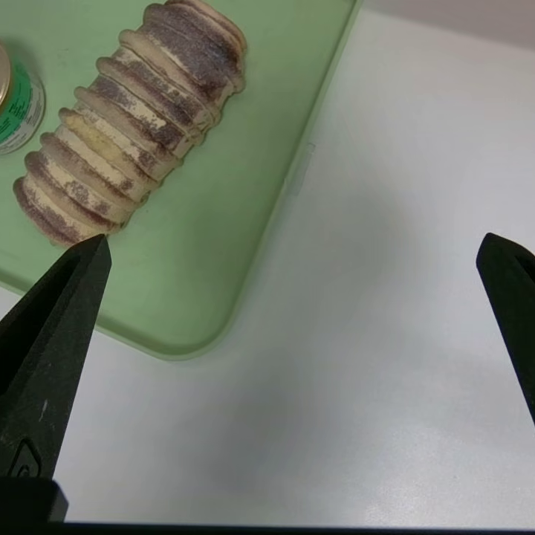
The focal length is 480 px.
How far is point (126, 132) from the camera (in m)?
0.246
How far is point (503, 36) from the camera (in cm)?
25.9
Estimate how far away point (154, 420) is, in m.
0.266
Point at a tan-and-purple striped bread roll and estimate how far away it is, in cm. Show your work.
Pixel: (146, 112)
Opposite edges: (88, 86), (180, 163)
Apparent size = sqrt((180 - 88)**2 + (163 - 86)**2) = 120 px
Real size ~ 6.2 cm
Depth = focal length * real size / apparent size = 480 * 6.2 / 120 = 24.8 cm
